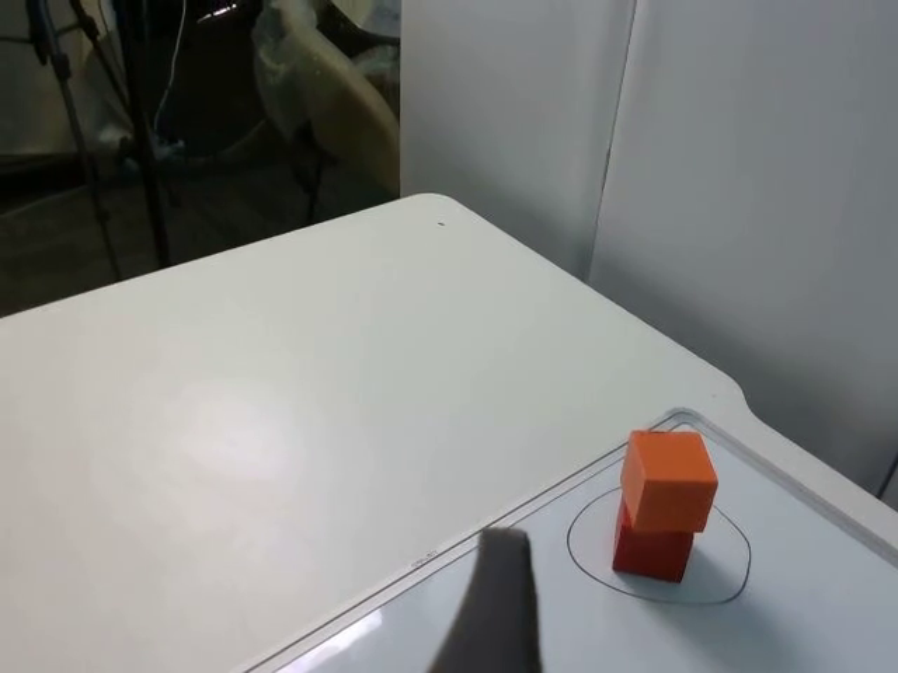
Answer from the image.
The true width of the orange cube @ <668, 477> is 6.7 centimetres.
